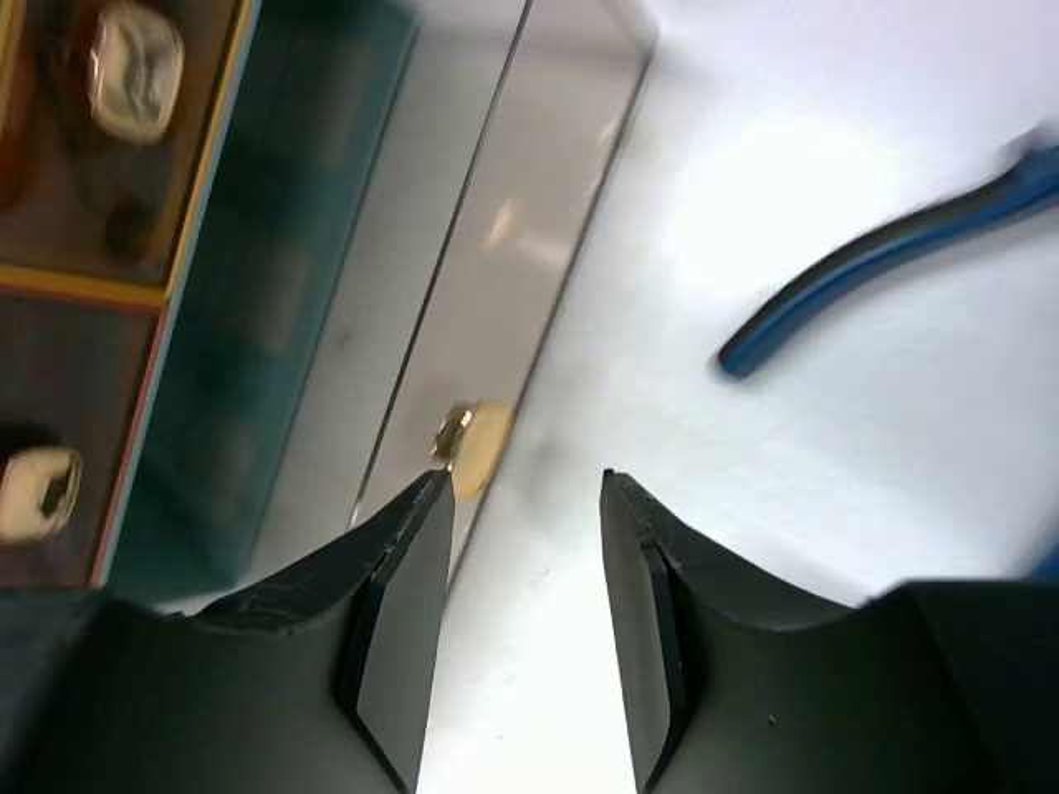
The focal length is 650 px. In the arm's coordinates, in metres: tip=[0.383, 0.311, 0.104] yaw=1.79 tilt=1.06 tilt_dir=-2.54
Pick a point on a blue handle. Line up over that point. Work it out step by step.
Blue handle: at (882, 255)
Spot straight below the gripper: (680, 472)
Gap right in the picture ~ 0.067 m
Gap up in the picture ~ 0.063 m
Picture right, in the arm's axes = (cos(yaw), sin(yaw)) = (cos(1.79), sin(1.79)) = (-0.217, 0.976)
Picture up, in the arm's axes = (-sin(yaw), cos(yaw)) = (-0.976, -0.217)
Move = gap right * picture right + gap up * picture up = 0.067 * (-0.217, 0.976) + 0.063 * (-0.976, -0.217) = (-0.076, 0.052) m
New position = tip + move = (0.383, 0.311) + (-0.076, 0.052) = (0.307, 0.363) m
Distance to move = sqrt((-0.076)**2 + 0.052**2) = 0.092 m
Already lined up (within 0.02 m)? 0.092 >= 0.02, so no
